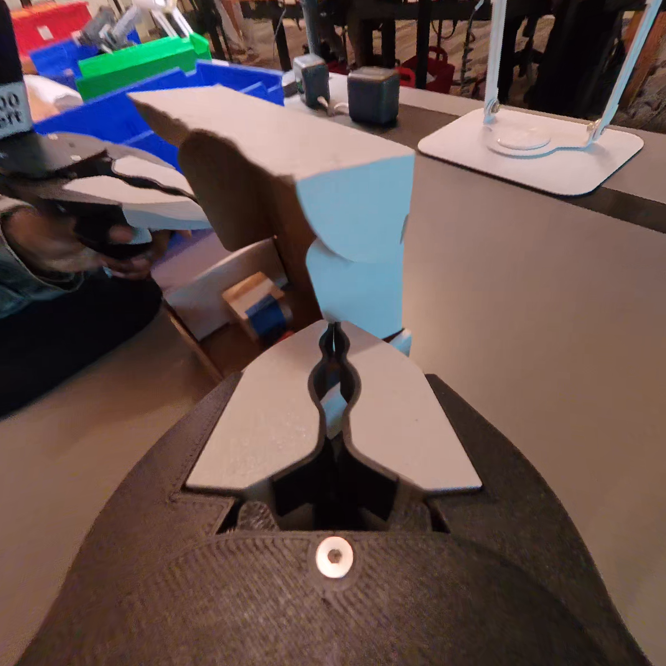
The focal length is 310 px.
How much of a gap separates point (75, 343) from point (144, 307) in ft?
0.20

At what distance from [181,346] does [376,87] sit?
0.47 m

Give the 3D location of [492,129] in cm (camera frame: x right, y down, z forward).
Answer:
(21.8, -27.5, 43.3)

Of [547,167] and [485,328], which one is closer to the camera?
[485,328]

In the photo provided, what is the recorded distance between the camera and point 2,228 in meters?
0.25

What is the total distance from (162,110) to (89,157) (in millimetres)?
115

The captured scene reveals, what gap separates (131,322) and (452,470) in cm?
31.1

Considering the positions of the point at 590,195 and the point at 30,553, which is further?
the point at 590,195

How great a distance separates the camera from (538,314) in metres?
0.25

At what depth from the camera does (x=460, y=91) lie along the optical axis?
235.8cm

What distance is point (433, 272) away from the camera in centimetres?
29.2

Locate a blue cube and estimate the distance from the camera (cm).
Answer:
(269, 314), 24.6 cm

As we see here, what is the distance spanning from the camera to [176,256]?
0.36m

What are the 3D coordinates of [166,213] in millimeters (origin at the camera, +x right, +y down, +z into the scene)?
(-111, -79, 211)

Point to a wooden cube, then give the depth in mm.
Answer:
[252, 292], 248 mm

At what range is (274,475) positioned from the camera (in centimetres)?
6.5

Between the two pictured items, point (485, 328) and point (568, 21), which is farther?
point (568, 21)

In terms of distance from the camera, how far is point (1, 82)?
0.655 feet

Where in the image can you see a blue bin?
(126, 115)

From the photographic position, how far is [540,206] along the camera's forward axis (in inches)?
12.99
